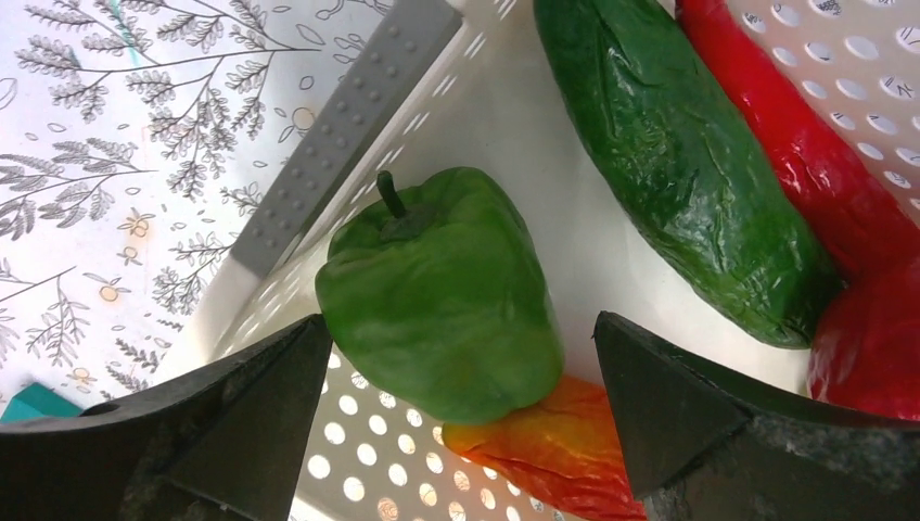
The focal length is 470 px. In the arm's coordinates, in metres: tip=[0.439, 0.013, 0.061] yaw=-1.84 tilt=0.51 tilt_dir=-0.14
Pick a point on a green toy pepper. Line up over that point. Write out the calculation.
Green toy pepper: pixel (435, 306)
Going straight down, the gripper lands at: (461, 323)
Gap right in the image: about -0.007 m
Gap up in the image: about 0.011 m
Image right, in the arm's axes = (cos(yaw), sin(yaw)) = (cos(-1.84), sin(-1.84)) = (-0.266, -0.964)
Image up, in the arm's axes = (-sin(yaw), cos(yaw)) = (0.964, -0.266)
Move = gap right * image right + gap up * image up = -0.007 * (-0.266, -0.964) + 0.011 * (0.964, -0.266) = (0.012, 0.004) m
Goal = tip + move = (0.439, 0.013) + (0.012, 0.004) = (0.451, 0.017) m
Length of the move = sqrt(0.012^2 + 0.004^2) = 0.013 m
Lined up before the move (within 0.02 m)? 0.013 < 0.02, so yes
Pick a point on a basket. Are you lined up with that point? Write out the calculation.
Basket: pixel (461, 118)
Going straight down, the gripper lands at: (461, 323)
Gap right in the image: about -0.004 m
Gap up in the image: about 0.059 m
Image right, in the arm's axes = (cos(yaw), sin(yaw)) = (cos(-1.84), sin(-1.84)) = (-0.266, -0.964)
Image up, in the arm's axes = (-sin(yaw), cos(yaw)) = (0.964, -0.266)
Move = gap right * image right + gap up * image up = -0.004 * (-0.266, -0.964) + 0.059 * (0.964, -0.266) = (0.058, -0.012) m
Goal = tip + move = (0.439, 0.013) + (0.058, -0.012) = (0.497, 0.001) m
Length of the move = sqrt(0.058^2 + (-0.012)^2) = 0.059 m
Lined up (within 0.02 m)? 0.059 >= 0.02, so no
